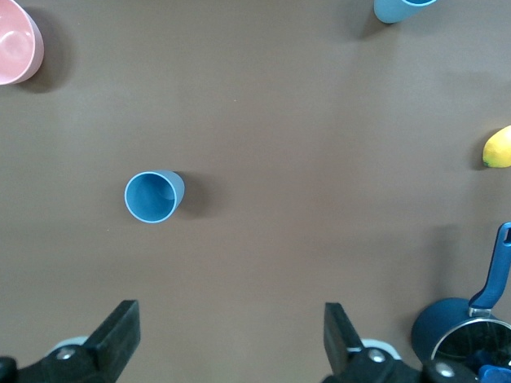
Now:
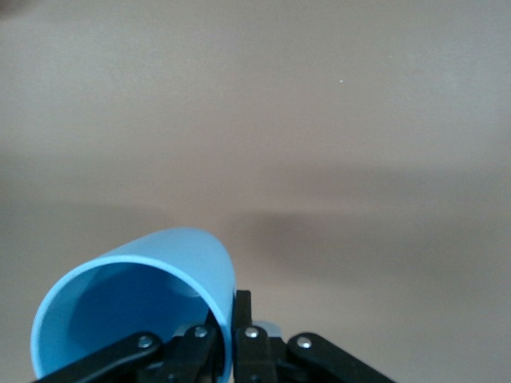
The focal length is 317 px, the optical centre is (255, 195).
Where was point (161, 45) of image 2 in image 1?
[135, 93]
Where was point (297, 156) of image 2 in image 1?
[217, 144]
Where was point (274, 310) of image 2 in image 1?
[220, 239]
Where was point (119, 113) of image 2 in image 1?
[116, 133]
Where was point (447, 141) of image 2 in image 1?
[299, 125]
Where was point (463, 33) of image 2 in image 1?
[293, 67]
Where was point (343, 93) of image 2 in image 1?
[236, 106]
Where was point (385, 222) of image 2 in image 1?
[275, 176]
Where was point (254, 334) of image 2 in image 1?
on the gripper
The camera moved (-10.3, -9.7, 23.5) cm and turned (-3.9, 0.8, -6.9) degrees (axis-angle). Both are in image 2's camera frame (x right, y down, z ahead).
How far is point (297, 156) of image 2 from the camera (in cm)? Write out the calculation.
In image 1: (217, 144)
Lens distortion: small
With the camera's turn undone = (217, 144) rotated by (3.9, -0.8, 6.9) degrees = (220, 117)
Parallax in x = 220 - 297 = -77 px
Pixels from centre = 220 - 255 = -35 px
Depth = (focal length · move right - pixels from centre · move ahead) / parallax = (317 · (-10.3) - (-35) · 23.5) / (-77) = (-3265.1 - (-822.5)) / (-77) = -2442.6 / (-77) = 31.7 cm
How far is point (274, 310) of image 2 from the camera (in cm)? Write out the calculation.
In image 1: (220, 239)
Lens distortion: small
With the camera's turn undone = (220, 239) rotated by (3.9, -0.8, 6.9) degrees = (212, 213)
Parallax in y = 213 - 310 = -97 px
Pixels from centre = 213 - 195 = 18 px
Depth = (focal length · move down - pixels from centre · move ahead) / parallax = (317 · (-9.7) - 18 · 23.5) / (-97) = (-3074.9 - 423) / (-97) = -3497.9 / (-97) = 36.1 cm
